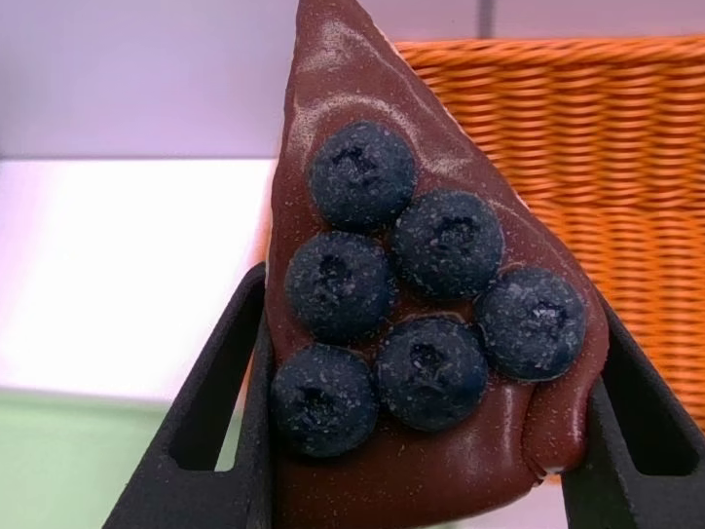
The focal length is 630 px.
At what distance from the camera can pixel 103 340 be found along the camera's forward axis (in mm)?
356

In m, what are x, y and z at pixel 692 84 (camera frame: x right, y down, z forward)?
(0.150, -0.079, 0.282)

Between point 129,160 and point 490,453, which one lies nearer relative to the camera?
point 490,453

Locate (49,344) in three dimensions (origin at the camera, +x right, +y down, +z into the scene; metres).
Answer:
(-0.174, 0.046, 0.359)

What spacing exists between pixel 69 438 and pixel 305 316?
283mm

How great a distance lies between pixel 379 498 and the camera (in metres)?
0.09

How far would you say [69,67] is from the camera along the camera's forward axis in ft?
1.18

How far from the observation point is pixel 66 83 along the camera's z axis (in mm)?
370

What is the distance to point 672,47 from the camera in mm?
277

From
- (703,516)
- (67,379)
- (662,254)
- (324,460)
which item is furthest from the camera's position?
(67,379)

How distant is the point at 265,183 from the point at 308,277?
1.027ft

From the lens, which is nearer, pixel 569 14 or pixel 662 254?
pixel 569 14

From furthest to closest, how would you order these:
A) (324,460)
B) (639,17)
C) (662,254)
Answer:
(662,254) → (639,17) → (324,460)

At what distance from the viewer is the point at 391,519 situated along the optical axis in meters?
0.09

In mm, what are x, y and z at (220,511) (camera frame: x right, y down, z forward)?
(-16, 31, 76)

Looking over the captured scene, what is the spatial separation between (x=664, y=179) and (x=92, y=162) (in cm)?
35.0

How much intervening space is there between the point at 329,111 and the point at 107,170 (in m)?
0.35

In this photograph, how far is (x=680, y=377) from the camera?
287mm

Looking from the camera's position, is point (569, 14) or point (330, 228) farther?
point (569, 14)

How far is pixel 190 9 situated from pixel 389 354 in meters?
0.28

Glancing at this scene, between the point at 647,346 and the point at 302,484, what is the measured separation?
0.25 meters

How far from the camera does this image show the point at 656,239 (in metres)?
0.32

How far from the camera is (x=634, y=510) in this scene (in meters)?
0.07
